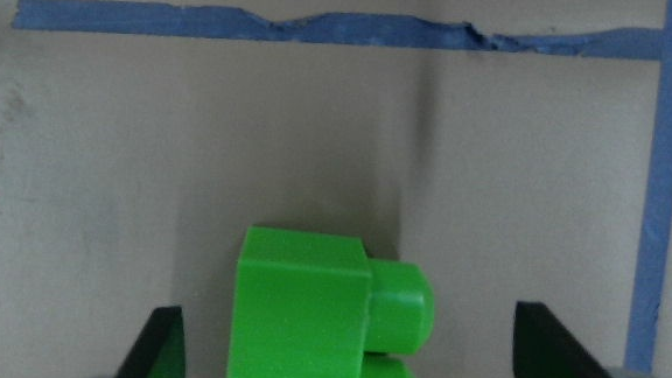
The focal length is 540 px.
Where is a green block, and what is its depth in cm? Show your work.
Pixel: (317, 305)
Endpoints: (234, 313), (429, 331)
Apparent span = sqrt((429 - 234)**2 + (331 - 313)**2) = 196 px
Real span ~ 5.7 cm
Depth = focal length * real span / apparent span = 540 * 5.7 / 196 = 15.7 cm
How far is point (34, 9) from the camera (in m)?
0.173
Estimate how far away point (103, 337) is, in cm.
18.6
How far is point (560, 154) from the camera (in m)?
0.177
